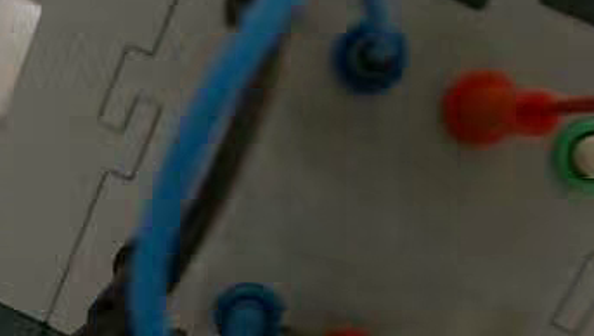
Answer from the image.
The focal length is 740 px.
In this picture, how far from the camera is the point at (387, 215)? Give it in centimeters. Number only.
15.1
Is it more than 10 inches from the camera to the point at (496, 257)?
no
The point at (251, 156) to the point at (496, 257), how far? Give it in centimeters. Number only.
5.2
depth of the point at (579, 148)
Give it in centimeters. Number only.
14.7
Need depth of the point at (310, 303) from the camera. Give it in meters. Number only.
0.153
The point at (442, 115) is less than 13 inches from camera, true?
yes
